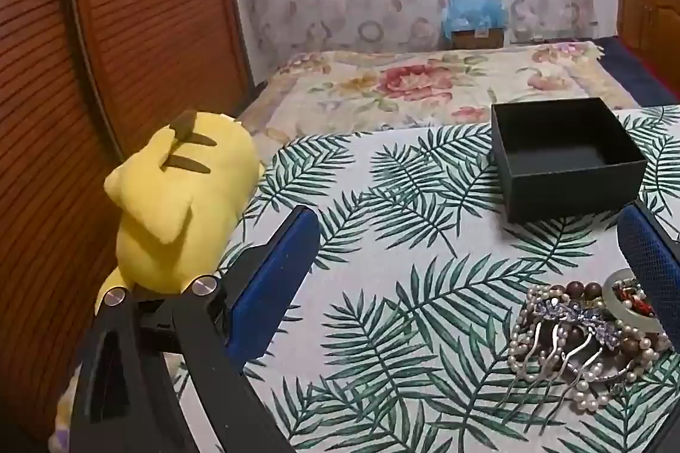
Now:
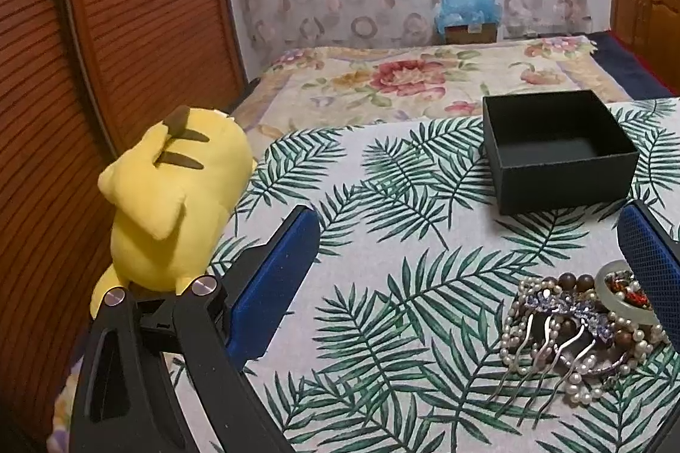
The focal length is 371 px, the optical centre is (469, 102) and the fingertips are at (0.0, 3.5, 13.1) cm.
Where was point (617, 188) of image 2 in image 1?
[625, 196]
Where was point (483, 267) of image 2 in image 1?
[491, 274]
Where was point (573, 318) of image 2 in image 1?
[581, 326]
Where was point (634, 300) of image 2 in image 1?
[641, 308]
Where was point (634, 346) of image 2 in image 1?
[640, 354]
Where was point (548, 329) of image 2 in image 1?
[556, 337]
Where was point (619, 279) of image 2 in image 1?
[626, 287]
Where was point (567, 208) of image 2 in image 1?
[575, 216]
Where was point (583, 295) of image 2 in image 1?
[591, 303]
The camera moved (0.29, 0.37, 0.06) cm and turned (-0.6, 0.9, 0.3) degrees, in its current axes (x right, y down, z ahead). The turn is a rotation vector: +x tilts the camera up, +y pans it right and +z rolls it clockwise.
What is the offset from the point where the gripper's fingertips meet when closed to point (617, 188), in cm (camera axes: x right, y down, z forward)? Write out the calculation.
Same point in image 1: (625, 196)
Lens distortion: too large to triangulate
Estimated depth ≈ 31.9 cm
Right of the camera ≈ 13.8 cm
Down from the camera ≈ 8.0 cm
Offset = (right, down, depth) - fingertips = (13.8, 8.0, 31.9) - (0.0, 3.5, 13.1) = (13.8, 4.5, 18.8) cm
If I closed now, would that point be between the fingertips? no
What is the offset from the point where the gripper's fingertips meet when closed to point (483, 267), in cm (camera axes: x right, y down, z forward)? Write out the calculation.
Same point in image 1: (491, 274)
Lens distortion: too large to triangulate
Estimated depth ≈ 27.2 cm
Right of the camera ≈ 1.1 cm
Down from the camera ≈ 13.0 cm
Offset = (right, down, depth) - fingertips = (1.1, 13.0, 27.2) - (0.0, 3.5, 13.1) = (1.1, 9.5, 14.1) cm
If I closed now, would that point be between the fingertips? no
